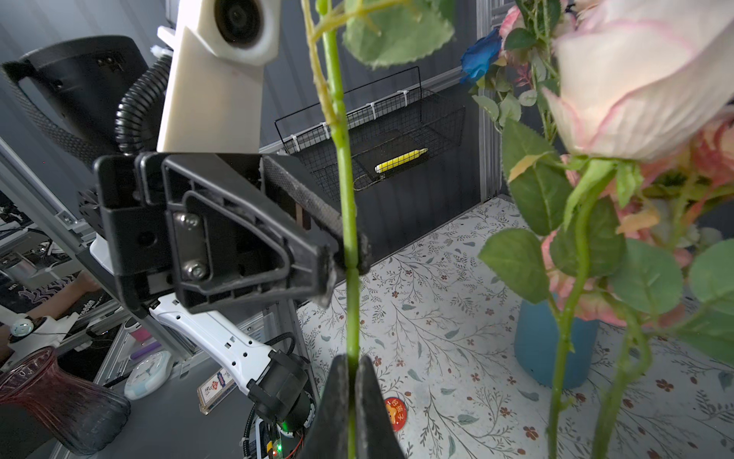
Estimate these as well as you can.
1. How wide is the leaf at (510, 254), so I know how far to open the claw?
Around 0.037 m across.
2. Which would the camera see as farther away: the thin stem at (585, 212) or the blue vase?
The blue vase, it's more distant.
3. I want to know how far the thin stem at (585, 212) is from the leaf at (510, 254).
Best guess: 0.041 m.
